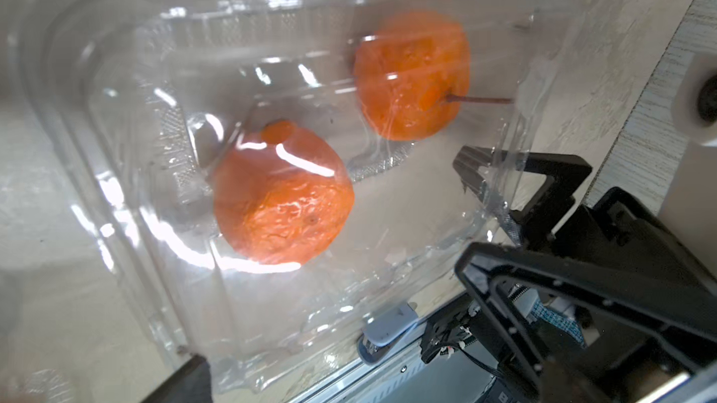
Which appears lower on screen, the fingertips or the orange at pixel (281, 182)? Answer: The fingertips are lower in the image.
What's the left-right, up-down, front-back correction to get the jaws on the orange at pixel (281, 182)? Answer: It's 4.1cm to the left, 2.2cm up and 6.6cm forward.
